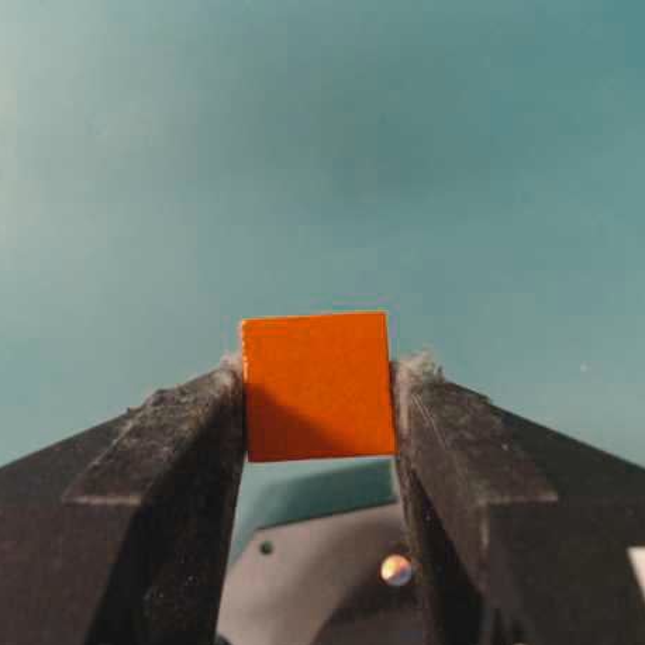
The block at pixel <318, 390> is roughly 2.1 cm across.
